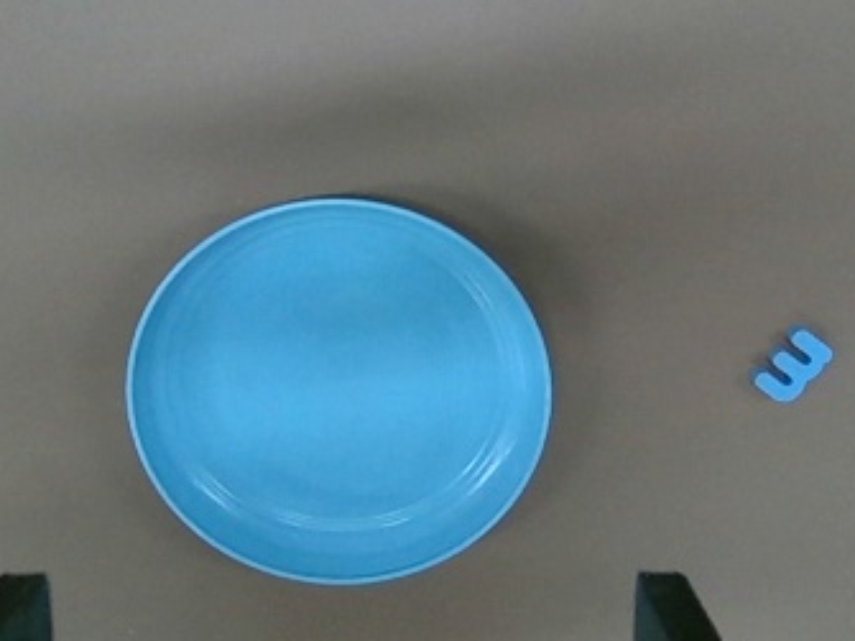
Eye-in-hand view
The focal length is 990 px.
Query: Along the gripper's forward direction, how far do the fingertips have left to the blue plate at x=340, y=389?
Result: 31.3 cm
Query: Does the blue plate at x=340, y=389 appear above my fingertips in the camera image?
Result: yes
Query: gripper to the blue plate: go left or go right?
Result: left
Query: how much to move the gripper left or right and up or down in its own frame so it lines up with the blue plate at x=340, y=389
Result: left by 2.3 cm, then down by 4.7 cm
